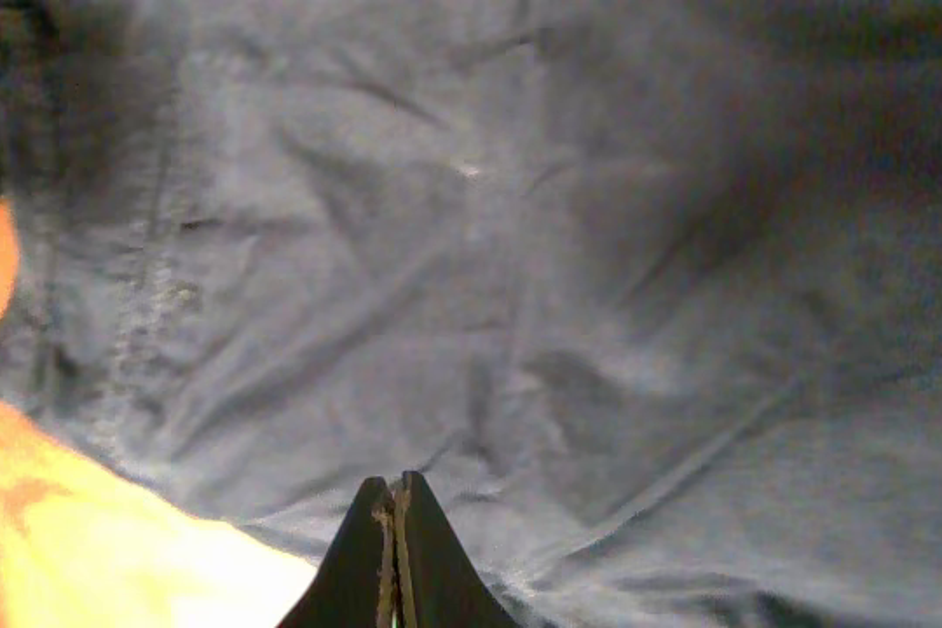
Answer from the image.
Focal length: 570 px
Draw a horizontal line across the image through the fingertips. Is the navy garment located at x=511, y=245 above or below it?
above
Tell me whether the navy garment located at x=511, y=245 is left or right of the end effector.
right
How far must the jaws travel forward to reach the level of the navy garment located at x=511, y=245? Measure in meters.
0.101
